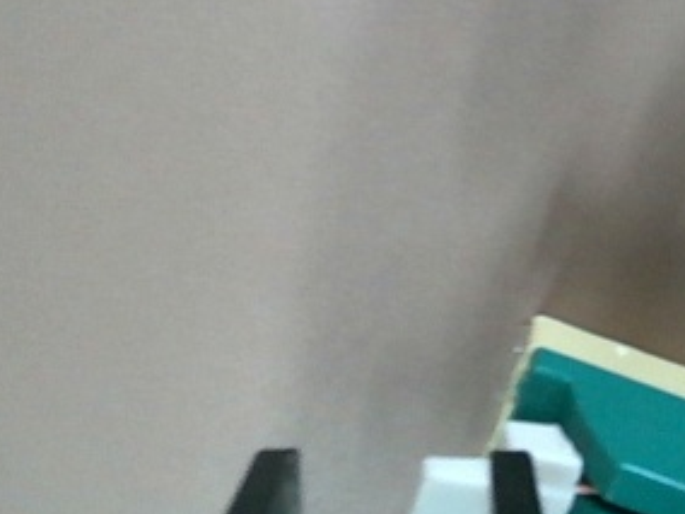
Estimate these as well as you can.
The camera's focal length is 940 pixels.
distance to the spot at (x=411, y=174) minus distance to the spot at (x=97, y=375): -41 mm
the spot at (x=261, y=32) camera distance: 205 mm
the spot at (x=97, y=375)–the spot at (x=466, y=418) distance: 94 mm
